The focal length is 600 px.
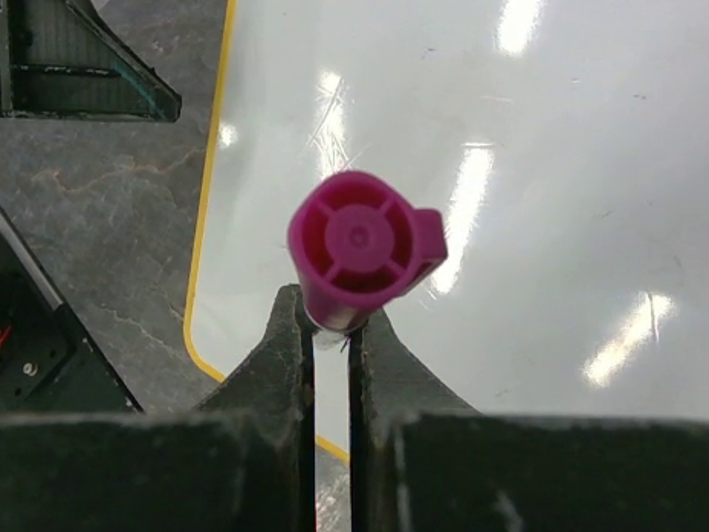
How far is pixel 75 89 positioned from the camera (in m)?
0.292

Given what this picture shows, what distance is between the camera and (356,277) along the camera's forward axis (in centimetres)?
6.5

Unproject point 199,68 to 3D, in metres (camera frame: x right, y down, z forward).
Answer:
(-0.149, -0.190, 0.560)

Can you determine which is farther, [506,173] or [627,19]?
[506,173]

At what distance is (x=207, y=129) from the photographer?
52.5 cm

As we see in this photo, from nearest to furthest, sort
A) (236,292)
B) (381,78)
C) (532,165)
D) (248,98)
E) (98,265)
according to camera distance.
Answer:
(532,165) → (381,78) → (248,98) → (236,292) → (98,265)

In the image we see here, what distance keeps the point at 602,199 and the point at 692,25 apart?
7.2cm

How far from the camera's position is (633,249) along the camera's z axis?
0.245m

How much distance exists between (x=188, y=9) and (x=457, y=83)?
0.438 m

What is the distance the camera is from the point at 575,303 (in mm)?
262

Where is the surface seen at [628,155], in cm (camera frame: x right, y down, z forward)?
(11.0, -4.5, 23.8)

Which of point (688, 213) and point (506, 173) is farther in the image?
point (506, 173)

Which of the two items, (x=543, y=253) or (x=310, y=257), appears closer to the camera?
(x=310, y=257)

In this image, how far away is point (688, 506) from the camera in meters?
0.034

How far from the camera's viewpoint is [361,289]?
67 mm

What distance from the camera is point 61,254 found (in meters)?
0.531

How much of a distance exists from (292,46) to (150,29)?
1.230 ft

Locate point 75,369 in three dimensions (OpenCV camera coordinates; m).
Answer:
(-0.222, 0.082, 0.474)

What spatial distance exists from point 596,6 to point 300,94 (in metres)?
0.150

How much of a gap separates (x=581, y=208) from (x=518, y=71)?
0.065m

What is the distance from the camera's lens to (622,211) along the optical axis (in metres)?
0.244

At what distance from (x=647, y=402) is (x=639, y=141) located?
0.108 m

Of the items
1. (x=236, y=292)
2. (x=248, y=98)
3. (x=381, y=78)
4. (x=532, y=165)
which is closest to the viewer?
(x=532, y=165)
